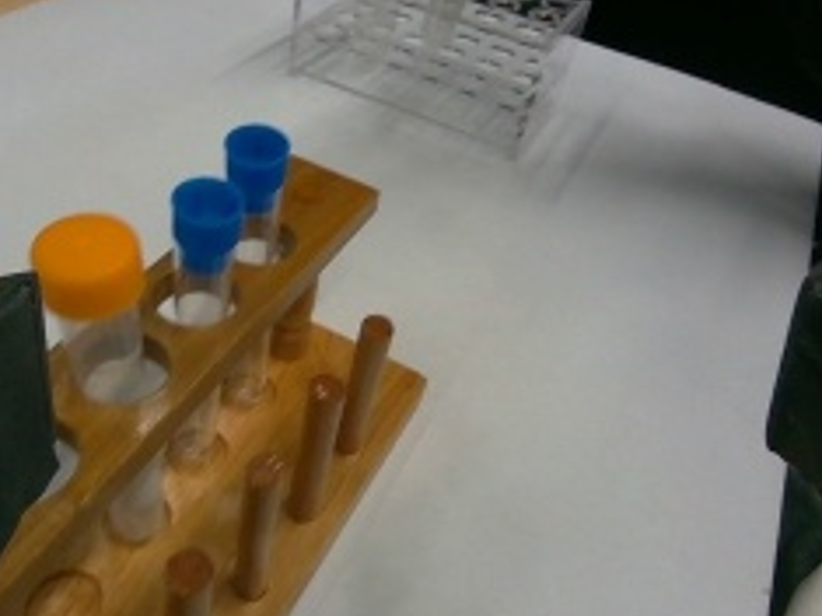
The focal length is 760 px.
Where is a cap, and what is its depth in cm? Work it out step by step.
Pixel: (85, 250)
Endpoints: (33, 266), (141, 266)
Apparent size = 141 − 33 = 108 px
True size ≈ 2.0 cm
Distance = focal length × true size / apparent size = 760 × 2.0 / 108 = 14.1 cm
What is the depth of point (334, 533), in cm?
23.4
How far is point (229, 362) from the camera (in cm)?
18.9
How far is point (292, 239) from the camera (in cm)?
22.3
